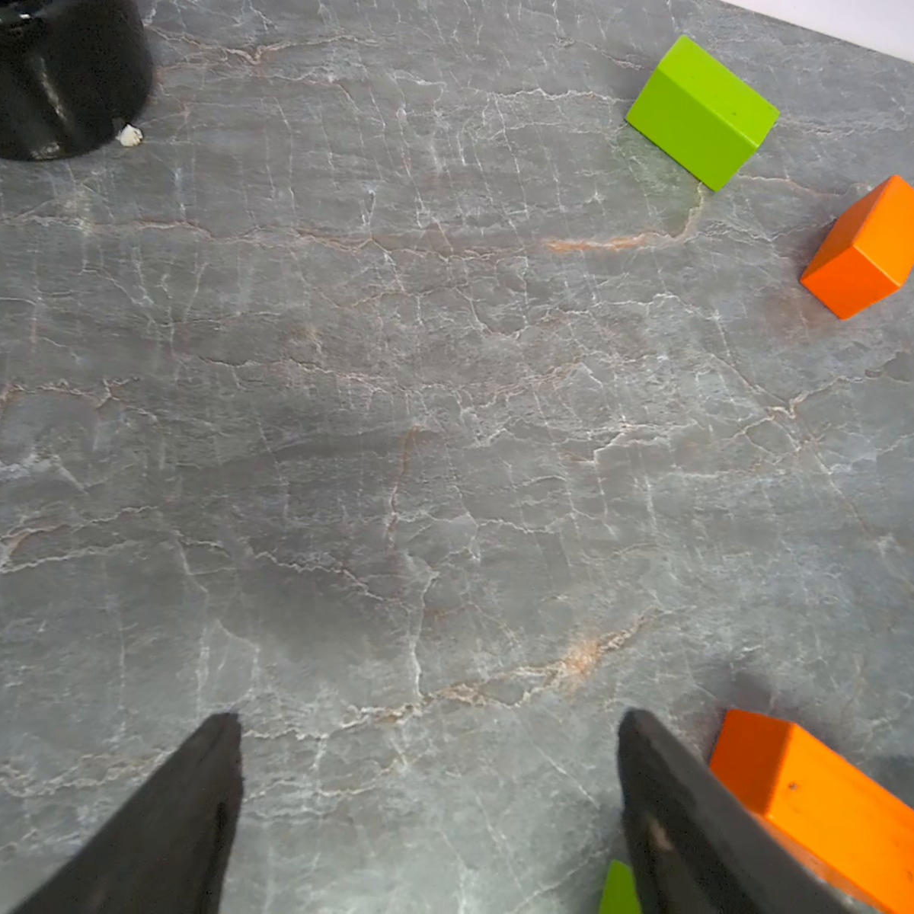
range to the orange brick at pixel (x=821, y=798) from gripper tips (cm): 15.2
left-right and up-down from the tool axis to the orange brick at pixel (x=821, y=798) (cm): right: 12.6, then down: 7.6
